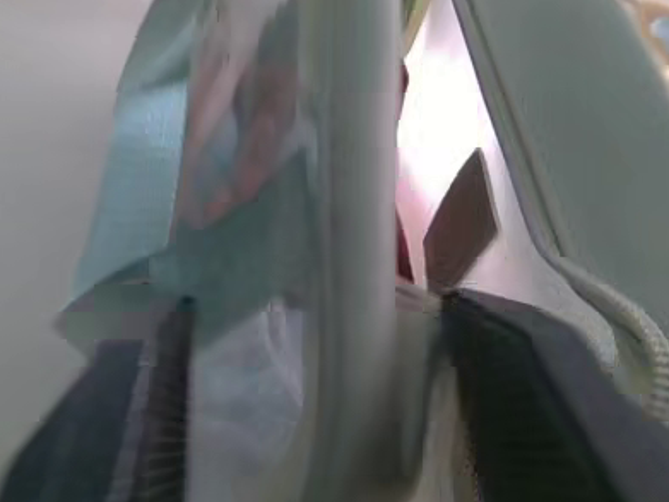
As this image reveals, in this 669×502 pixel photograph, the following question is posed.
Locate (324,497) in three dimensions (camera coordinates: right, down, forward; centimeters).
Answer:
(-0.1, 2.9, 7.8)

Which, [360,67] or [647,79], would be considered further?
[647,79]

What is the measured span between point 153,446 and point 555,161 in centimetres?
10.5

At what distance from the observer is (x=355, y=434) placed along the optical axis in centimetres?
8.1

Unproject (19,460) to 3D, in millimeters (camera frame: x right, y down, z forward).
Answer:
(-30, 20, 62)

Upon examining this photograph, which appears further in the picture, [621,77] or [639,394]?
[621,77]

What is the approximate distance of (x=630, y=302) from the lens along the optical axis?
0.118 meters

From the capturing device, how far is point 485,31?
155 millimetres

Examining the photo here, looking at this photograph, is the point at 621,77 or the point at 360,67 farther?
the point at 621,77

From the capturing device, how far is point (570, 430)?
0.067 meters

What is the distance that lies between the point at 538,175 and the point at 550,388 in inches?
2.94

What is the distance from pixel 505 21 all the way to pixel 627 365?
0.084m

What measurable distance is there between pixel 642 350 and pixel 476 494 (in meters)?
0.040

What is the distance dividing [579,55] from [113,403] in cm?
12.9

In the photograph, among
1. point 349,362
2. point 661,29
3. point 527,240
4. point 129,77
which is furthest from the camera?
point 661,29

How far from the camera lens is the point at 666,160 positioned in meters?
0.145

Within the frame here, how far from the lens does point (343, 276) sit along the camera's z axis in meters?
0.088

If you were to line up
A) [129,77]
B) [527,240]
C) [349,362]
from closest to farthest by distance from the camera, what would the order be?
[349,362]
[527,240]
[129,77]

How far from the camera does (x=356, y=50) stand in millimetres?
104

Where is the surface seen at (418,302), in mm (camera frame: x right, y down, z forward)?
(11, 7, 97)

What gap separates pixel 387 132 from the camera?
0.100m

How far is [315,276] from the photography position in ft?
0.298
